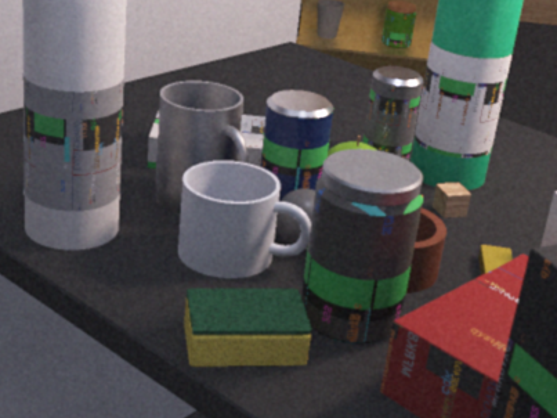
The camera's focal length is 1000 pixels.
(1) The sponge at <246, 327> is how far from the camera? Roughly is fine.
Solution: 77 cm
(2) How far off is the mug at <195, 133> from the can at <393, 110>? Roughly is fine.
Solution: 22 cm
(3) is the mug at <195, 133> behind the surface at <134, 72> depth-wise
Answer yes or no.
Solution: no
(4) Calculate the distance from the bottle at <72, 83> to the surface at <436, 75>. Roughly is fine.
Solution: 42 cm
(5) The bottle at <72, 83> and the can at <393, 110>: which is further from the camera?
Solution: the can
